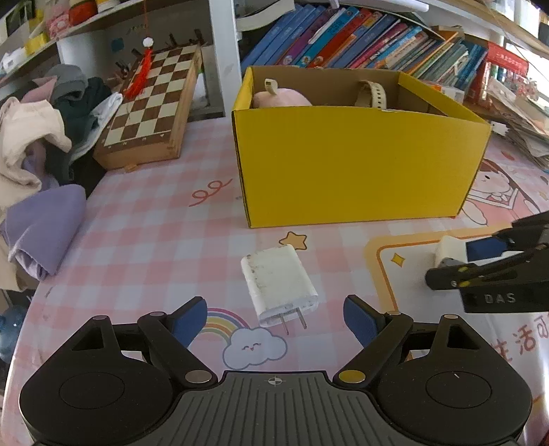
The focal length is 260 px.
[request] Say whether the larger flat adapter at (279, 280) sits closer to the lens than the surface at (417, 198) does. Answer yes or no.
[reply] yes
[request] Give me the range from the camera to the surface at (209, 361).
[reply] 15.9 centimetres
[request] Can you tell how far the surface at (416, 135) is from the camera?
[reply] 18.1 centimetres
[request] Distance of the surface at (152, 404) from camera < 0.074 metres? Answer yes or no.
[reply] yes
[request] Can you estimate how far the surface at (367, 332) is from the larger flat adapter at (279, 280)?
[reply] 8.2 centimetres
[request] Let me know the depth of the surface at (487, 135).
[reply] 17.5 centimetres
